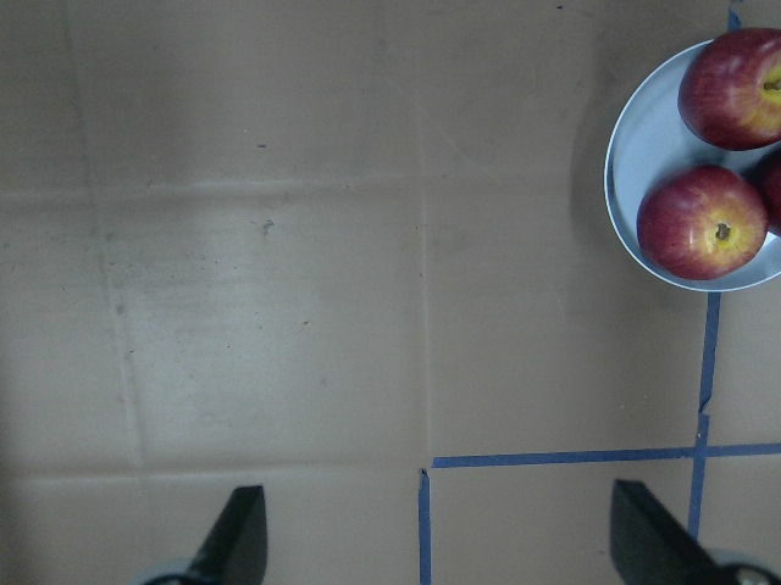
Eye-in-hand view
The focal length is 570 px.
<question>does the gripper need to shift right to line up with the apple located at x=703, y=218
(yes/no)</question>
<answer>yes</answer>
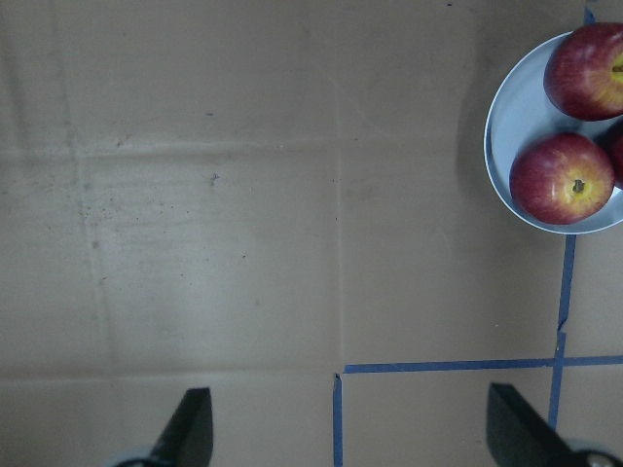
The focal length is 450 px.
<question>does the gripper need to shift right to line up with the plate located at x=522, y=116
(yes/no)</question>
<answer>yes</answer>
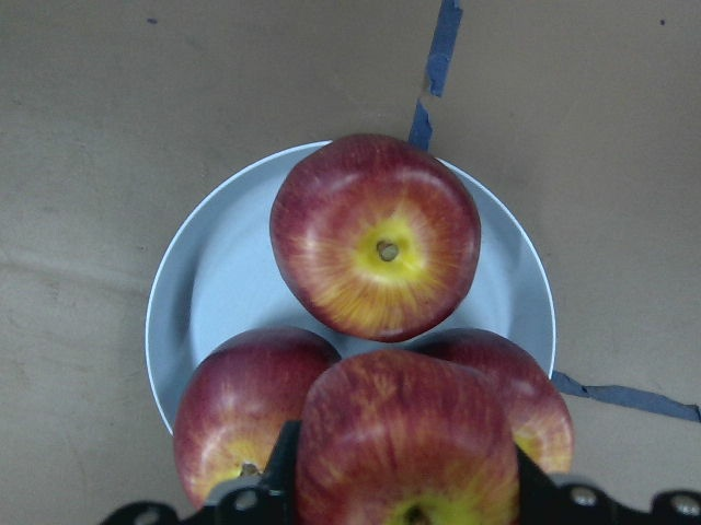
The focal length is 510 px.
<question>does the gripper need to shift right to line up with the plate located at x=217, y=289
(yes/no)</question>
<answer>no</answer>
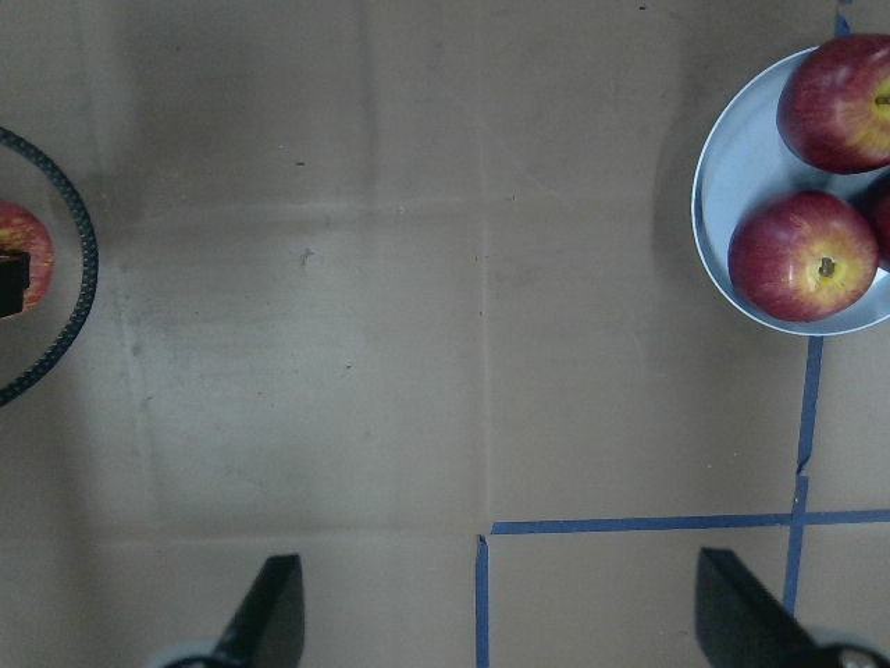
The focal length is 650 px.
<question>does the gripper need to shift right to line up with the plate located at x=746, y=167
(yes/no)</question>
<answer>yes</answer>
